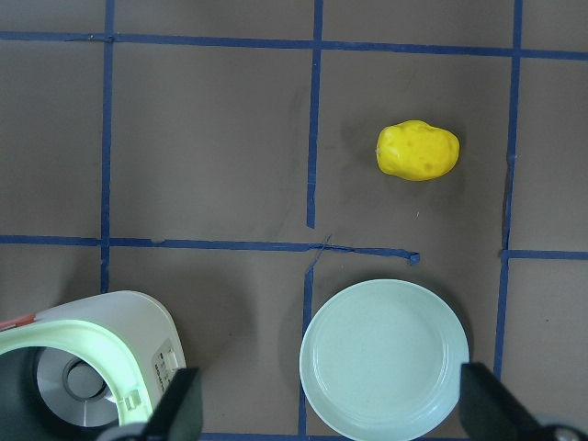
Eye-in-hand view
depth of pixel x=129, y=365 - 363 millimetres
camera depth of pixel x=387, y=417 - 527 millimetres
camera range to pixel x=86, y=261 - 521 millimetres
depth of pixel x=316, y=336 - 517 millimetres
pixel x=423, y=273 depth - 528 millimetres
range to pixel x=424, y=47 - 512 millimetres
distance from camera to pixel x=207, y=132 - 514 millimetres
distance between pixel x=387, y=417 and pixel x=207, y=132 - 412 millimetres
